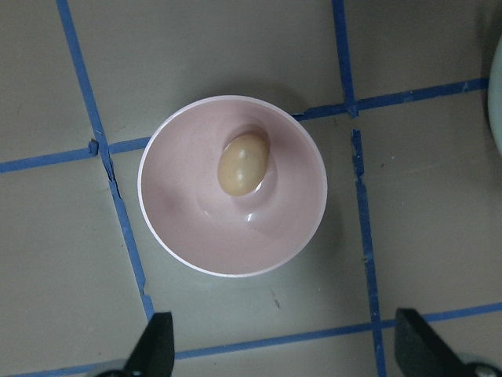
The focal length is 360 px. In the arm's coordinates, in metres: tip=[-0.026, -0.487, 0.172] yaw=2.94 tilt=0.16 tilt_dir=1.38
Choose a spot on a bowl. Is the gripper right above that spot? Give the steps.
Bowl: at (223, 235)
Where the gripper would land: (266, 203)
Error right in the picture ~ -0.037 m
Error up in the picture ~ -0.022 m
Picture right, in the arm's axes = (cos(yaw), sin(yaw)) = (cos(2.94), sin(2.94)) = (-0.980, 0.200)
Picture up, in the arm's axes = (-sin(yaw), cos(yaw)) = (-0.200, -0.980)
Move = error right * picture right + error up * picture up = -0.037 * (-0.980, 0.200) + (-0.022) * (-0.200, -0.980) = (0.041, 0.014) m
New position = tip + move = (-0.026, -0.487) + (0.041, 0.014) = (0.015, -0.473) m
Length of the move = sqrt(0.041**2 + 0.014**2) = 0.043 m
Lined up (within 0.02 m)? 0.043 >= 0.02, so no
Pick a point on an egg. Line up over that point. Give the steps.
Egg: at (243, 164)
Where the gripper would land: (266, 203)
Error right in the picture ~ -0.019 m
Error up in the picture ~ 0.042 m
Picture right, in the arm's axes = (cos(yaw), sin(yaw)) = (cos(2.94), sin(2.94)) = (-0.980, 0.200)
Picture up, in the arm's axes = (-sin(yaw), cos(yaw)) = (-0.200, -0.980)
Move = error right * picture right + error up * picture up = -0.019 * (-0.980, 0.200) + 0.042 * (-0.200, -0.980) = (0.010, -0.045) m
New position = tip + move = (-0.026, -0.487) + (0.010, -0.045) = (-0.016, -0.532) m
Length of the move = sqrt(0.010**2 + (-0.045)**2) = 0.046 m
Lined up already (within 0.02 m)? 0.046 >= 0.02, so no
